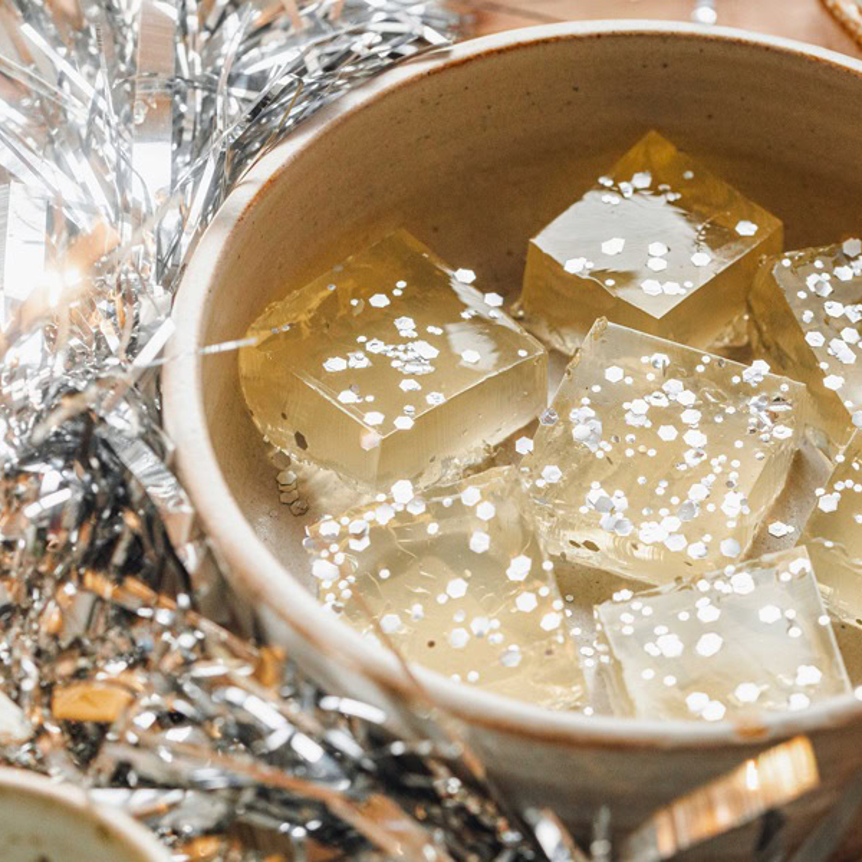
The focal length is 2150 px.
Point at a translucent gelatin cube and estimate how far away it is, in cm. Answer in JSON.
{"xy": [391, 367], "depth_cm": 37.1}
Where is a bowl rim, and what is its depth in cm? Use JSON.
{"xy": [637, 731], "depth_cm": 29.5}
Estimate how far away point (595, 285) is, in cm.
38.4
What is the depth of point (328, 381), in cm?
36.8
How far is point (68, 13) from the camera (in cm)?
38.6
